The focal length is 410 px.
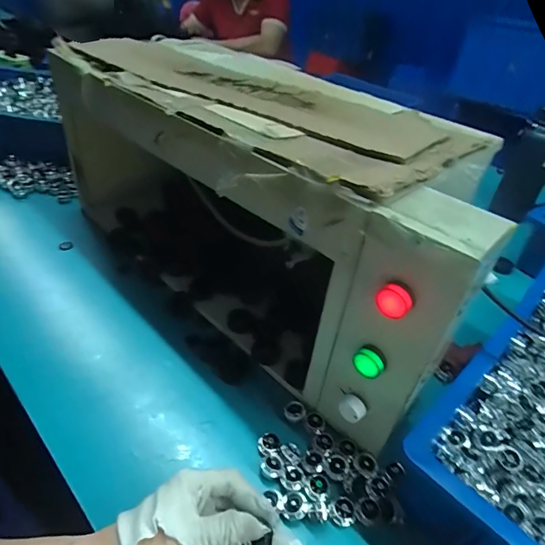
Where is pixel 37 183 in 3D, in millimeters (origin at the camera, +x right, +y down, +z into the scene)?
(-481, -181, 828)

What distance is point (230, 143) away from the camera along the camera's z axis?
0.39m

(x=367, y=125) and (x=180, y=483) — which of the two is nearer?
(x=180, y=483)

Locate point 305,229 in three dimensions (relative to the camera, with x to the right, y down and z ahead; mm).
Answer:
(30, -39, 369)

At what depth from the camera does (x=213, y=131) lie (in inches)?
16.19

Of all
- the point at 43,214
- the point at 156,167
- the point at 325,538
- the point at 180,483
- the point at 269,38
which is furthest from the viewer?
the point at 269,38

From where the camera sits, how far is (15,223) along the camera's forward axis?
0.88m

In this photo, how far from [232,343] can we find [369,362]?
0.23 metres

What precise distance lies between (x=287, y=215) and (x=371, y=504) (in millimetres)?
299

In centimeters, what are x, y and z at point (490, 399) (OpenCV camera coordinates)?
(24.3, 14.2, 45.3)

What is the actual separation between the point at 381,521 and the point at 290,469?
9.8cm

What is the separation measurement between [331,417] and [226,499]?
14.8 centimetres

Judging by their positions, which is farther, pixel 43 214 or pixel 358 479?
pixel 43 214

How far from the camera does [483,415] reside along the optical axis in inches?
17.28

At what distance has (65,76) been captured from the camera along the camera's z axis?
619 millimetres

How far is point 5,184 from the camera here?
0.81 m

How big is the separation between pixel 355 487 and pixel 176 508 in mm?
192

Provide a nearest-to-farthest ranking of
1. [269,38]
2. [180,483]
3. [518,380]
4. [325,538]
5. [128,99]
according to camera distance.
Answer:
[180,483] → [325,538] → [518,380] → [128,99] → [269,38]

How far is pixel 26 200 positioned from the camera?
2.697 feet

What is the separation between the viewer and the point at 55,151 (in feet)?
2.79

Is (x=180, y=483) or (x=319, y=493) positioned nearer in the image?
(x=180, y=483)

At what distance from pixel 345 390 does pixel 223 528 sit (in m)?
0.17

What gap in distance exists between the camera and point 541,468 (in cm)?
40.9
